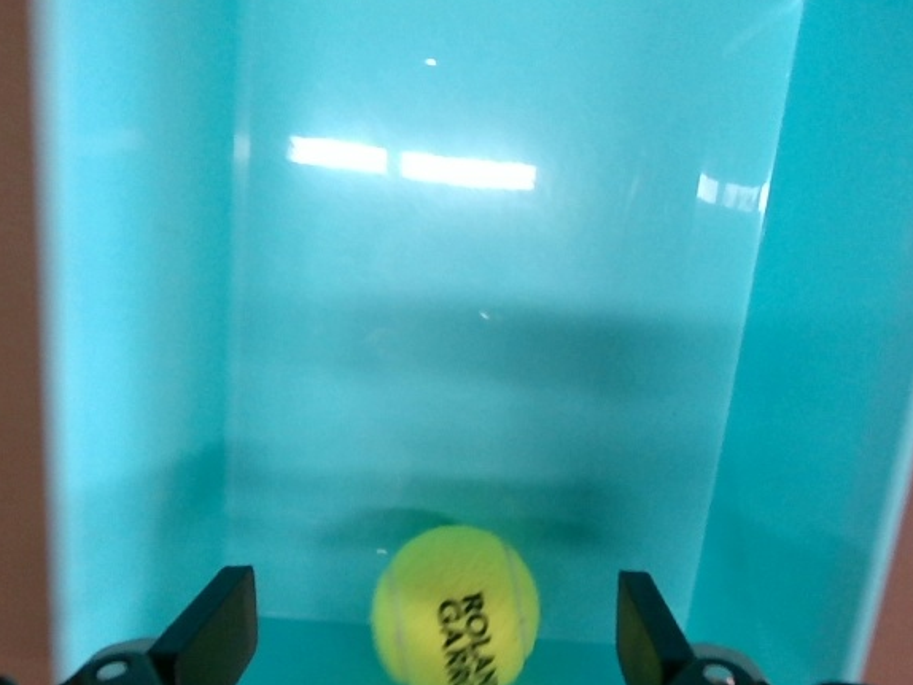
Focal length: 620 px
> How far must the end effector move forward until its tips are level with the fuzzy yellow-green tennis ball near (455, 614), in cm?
Estimated 6.0 cm.
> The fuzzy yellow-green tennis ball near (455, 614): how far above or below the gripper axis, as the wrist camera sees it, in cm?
It's 4.2 cm down.
